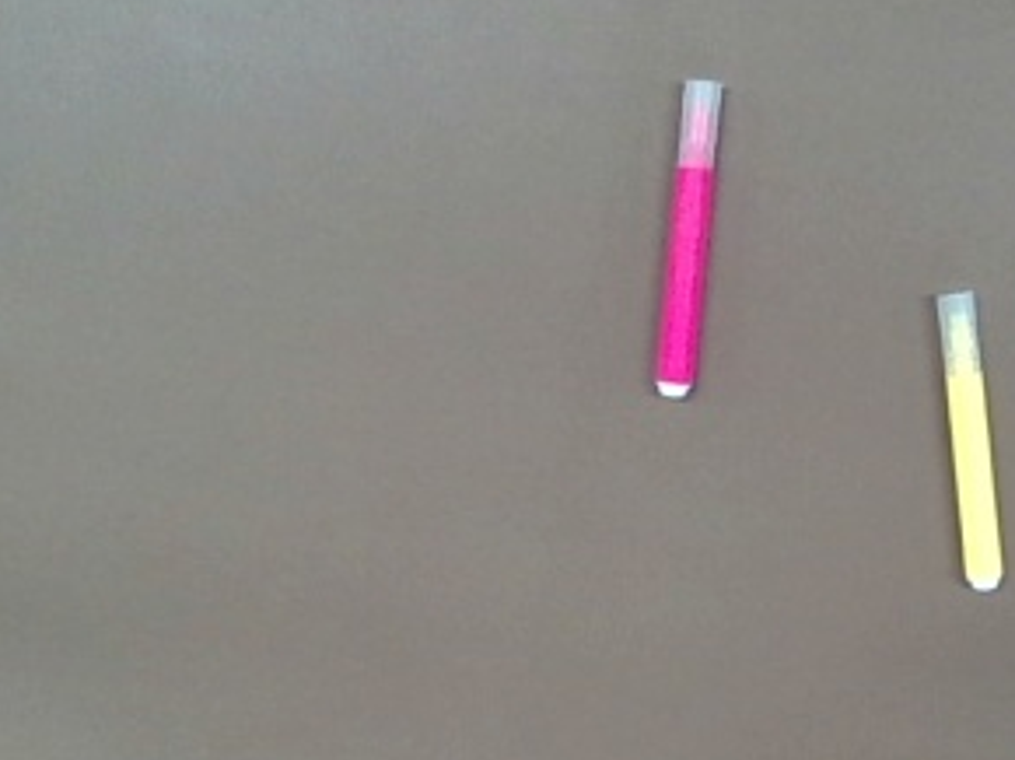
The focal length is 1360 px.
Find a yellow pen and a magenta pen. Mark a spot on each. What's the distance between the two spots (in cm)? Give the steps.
Yellow pen: pixel (971, 443), depth ≈ 59.1 cm
Magenta pen: pixel (684, 239), depth ≈ 57.9 cm
Offset across the image ≈ 15.2 cm
Depth offset = 59.1 - 57.9 = 1.2 cm
Total distance = sqrt(offset across the image^2 + depth offset^2) = sqrt(15.2^2 + 1.2^2) = 15.2 cm
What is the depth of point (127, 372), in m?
0.619
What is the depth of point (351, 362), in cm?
61.1
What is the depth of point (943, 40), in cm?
56.2
